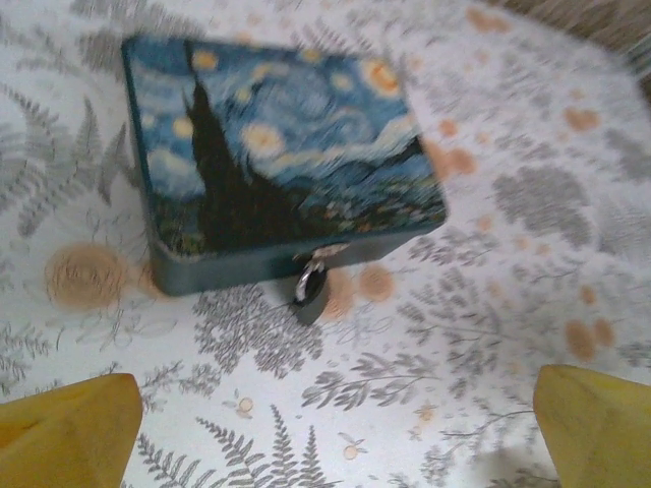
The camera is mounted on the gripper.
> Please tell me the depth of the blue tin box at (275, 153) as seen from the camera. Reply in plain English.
It's about 21.1cm away.
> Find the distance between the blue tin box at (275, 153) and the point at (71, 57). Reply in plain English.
It comes to 17.2cm.
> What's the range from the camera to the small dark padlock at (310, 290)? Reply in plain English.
Depth: 24.4cm.
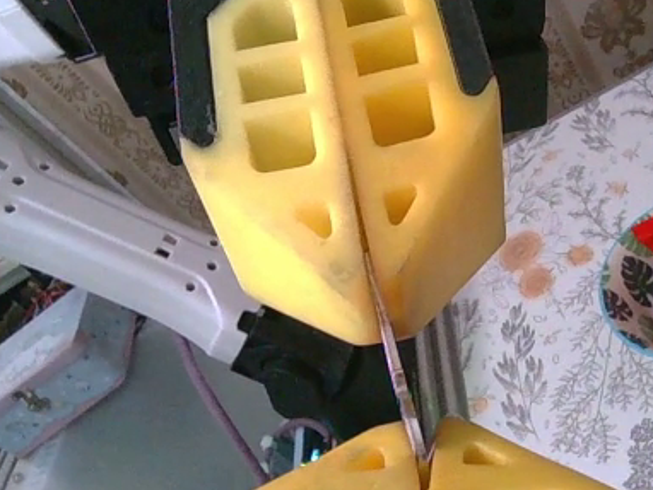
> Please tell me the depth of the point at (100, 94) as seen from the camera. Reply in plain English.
It's about 69.9cm away.
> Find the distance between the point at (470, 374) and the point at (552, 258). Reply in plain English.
It comes to 11.1cm.
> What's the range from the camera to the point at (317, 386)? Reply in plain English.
Depth: 41.7cm.
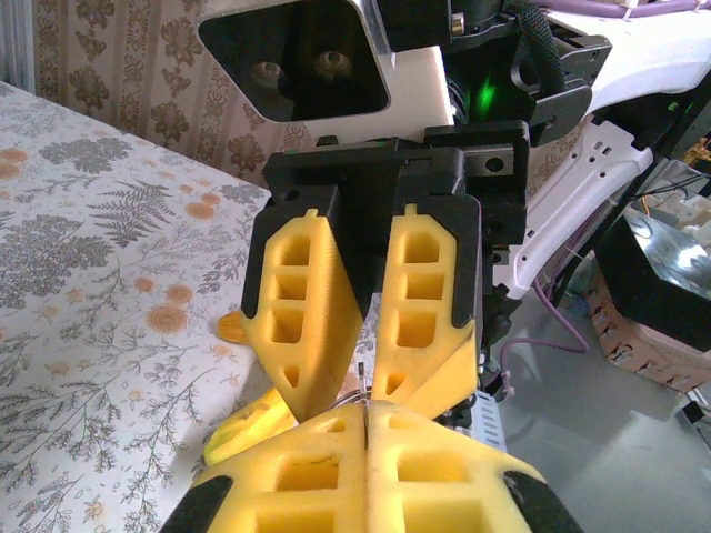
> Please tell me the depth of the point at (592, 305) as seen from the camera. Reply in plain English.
It's about 81.6cm away.
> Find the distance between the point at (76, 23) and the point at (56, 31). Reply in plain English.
It comes to 4.1cm.
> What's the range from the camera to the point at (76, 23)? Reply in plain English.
Depth: 68.2cm.
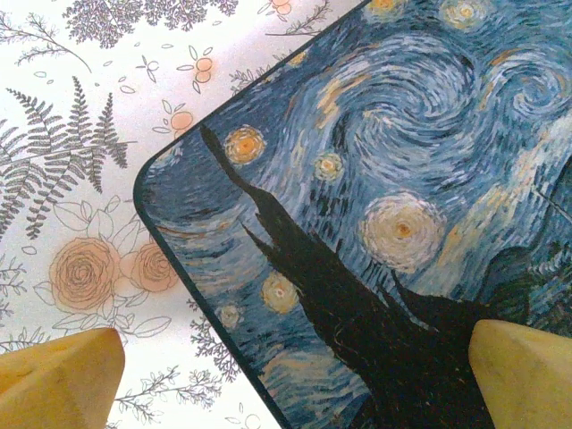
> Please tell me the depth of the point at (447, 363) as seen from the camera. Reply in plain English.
It's about 9.7cm away.
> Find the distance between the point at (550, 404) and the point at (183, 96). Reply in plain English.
It comes to 20.5cm.
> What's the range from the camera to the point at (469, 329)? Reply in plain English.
Depth: 9.9cm.
